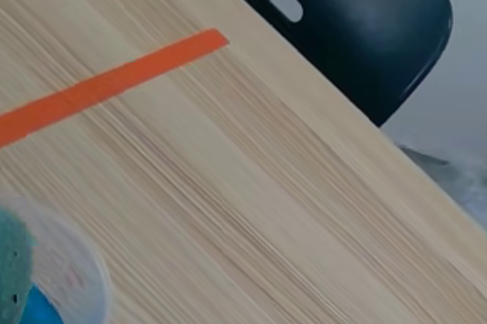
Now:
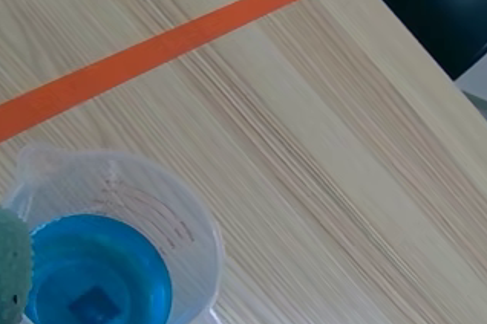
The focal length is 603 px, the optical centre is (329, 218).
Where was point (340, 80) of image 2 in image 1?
[256, 126]
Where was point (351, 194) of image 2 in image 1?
[272, 238]
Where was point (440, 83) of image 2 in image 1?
[360, 125]
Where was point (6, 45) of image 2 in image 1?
out of view
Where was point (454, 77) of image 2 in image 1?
[379, 123]
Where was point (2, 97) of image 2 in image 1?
out of view
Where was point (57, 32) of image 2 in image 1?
out of view
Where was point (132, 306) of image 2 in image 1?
out of view
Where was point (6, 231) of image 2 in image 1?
on the gripper
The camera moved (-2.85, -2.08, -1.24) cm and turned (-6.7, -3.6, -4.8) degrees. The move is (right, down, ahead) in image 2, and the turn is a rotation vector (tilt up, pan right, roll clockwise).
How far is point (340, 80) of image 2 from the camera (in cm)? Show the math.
Match in image 1: (256, 126)
Lens distortion: small
Corrected for the turn = (256, 126) rotated by (6.7, 3.6, 4.8) degrees = (304, 49)
Disparity in x = 304 - 340 = -36 px
Pixels from centre = 304 - 329 = -25 px
Depth = (focal length * move right - pixels from centre * move ahead) / disparity = (603 * (-2.85) - (-25) * (-1.24)) / (-36) = (-1718.55 - 31) / (-36) = -1749.55 / (-36) = 48.6 cm
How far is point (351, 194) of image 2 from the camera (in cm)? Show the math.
Match in image 1: (272, 238)
Lens distortion: small
Corrected for the turn = (272, 238) rotated by (6.7, 3.6, 4.8) degrees = (311, 164)
Disparity in x = 311 - 351 = -40 px
Pixels from centre = 311 - 329 = -18 px
Depth = (focal length * move right - pixels from centre * move ahead) / disparity = (603 * (-2.85) - (-18) * (-1.24)) / (-40) = (-1718.55 - 22.32) / (-40) = -1740.87 / (-40) = 43.5 cm
